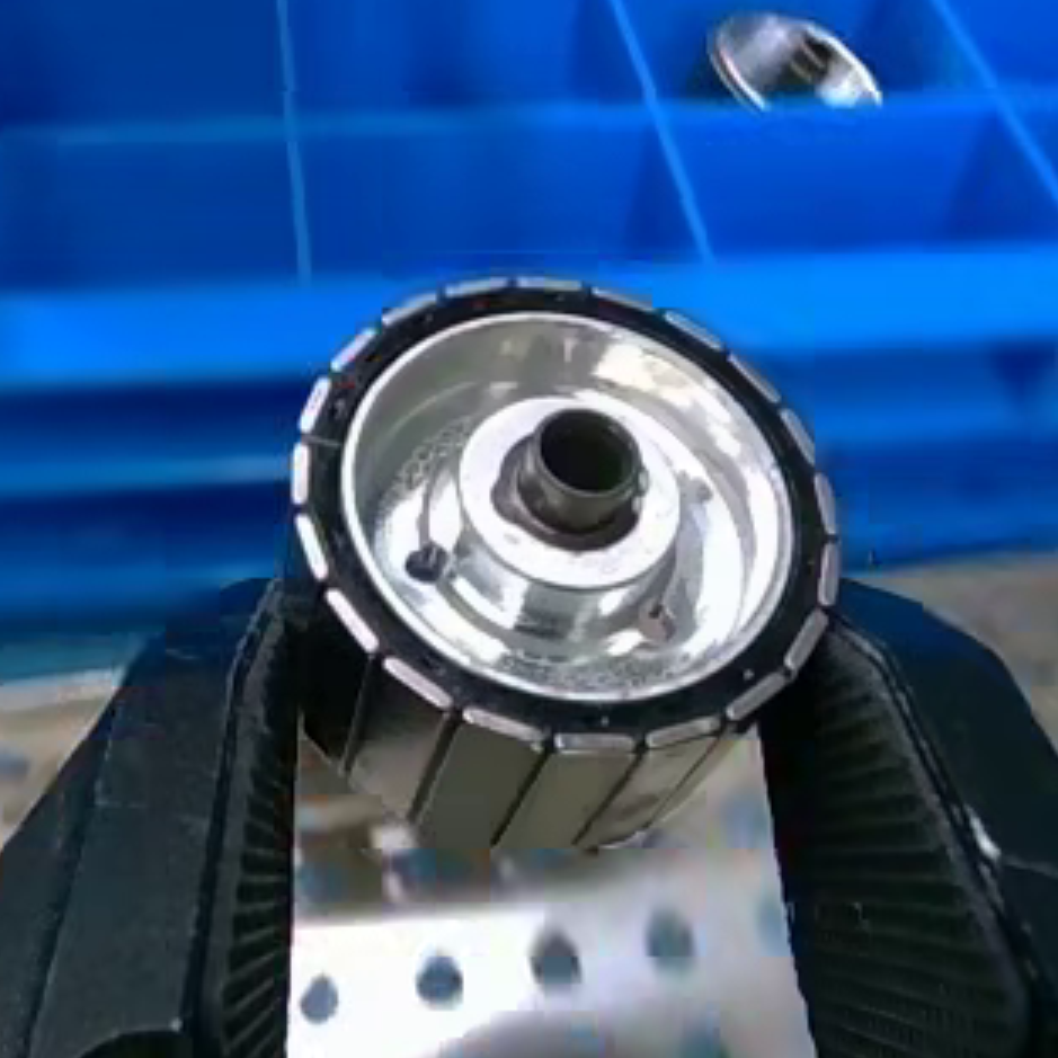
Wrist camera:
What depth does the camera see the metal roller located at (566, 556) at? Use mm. It's about 79 mm away.
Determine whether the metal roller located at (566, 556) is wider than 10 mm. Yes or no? yes
